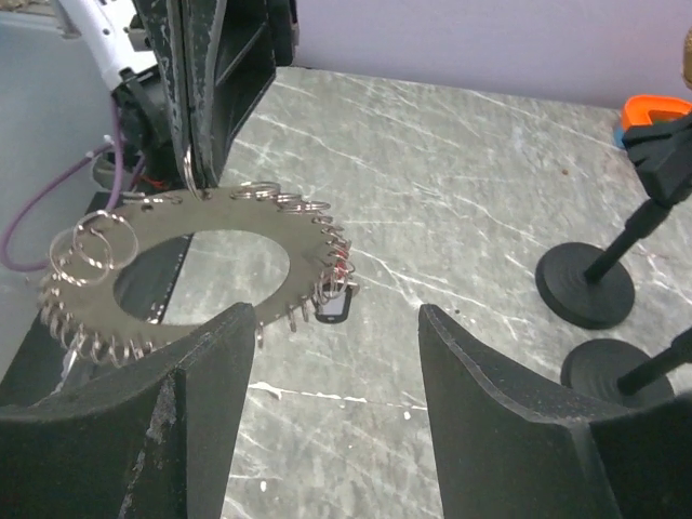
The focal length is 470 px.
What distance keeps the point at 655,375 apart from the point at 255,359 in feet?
1.21

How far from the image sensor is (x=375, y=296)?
1.681 feet

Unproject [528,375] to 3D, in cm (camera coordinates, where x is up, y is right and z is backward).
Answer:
(-2.2, 3.5, -8.8)

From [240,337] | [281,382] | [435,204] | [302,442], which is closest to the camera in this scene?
[240,337]

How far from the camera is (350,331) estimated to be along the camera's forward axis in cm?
48.8

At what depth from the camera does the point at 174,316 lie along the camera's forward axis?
484mm

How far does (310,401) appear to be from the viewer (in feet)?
1.46

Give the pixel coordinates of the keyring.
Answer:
[222, 210]

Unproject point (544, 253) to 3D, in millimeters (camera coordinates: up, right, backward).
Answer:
(7, 239, -561)

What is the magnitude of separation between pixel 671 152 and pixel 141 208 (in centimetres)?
36.5

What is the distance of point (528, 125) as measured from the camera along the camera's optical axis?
2.265 ft

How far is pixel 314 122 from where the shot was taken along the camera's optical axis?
662mm

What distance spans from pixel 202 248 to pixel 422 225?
26.0 centimetres

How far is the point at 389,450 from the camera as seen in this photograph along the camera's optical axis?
0.42m

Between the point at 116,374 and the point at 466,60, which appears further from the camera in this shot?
the point at 466,60

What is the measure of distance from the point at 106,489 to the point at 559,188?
0.66 metres

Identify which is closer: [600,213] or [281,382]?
[281,382]

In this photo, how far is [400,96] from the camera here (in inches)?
27.89
